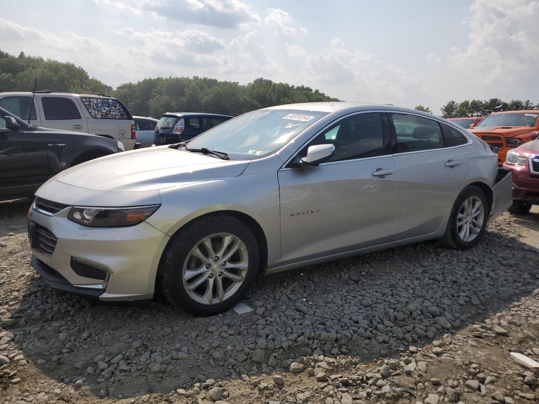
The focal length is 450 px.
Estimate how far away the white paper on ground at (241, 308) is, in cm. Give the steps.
Opposite edges: (232, 308), (252, 310)
Physical size ~ 16.2 cm
Apparent size = sqrt((252 - 232)**2 + (310 - 308)**2) = 20 px
Depth = focal length * physical size / apparent size = 450 * 16.2 / 20 = 364.5 cm
